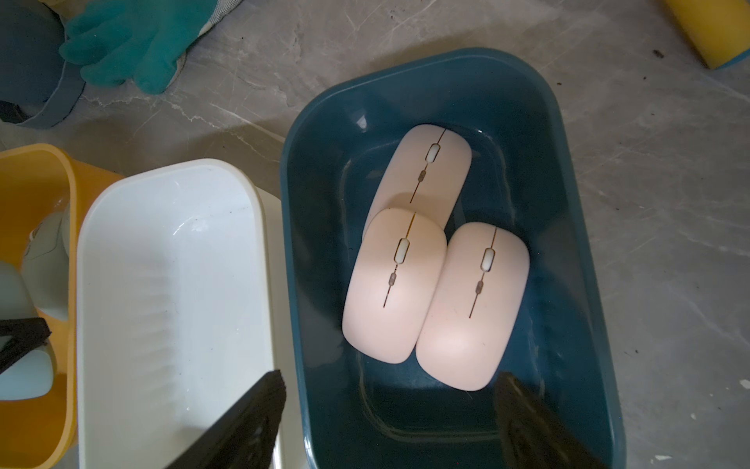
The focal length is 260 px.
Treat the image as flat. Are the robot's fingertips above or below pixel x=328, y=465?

Above

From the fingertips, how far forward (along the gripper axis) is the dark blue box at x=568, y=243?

2.4 in

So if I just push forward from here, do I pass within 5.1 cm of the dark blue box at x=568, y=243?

No

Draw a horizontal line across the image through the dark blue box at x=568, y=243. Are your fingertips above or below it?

Below

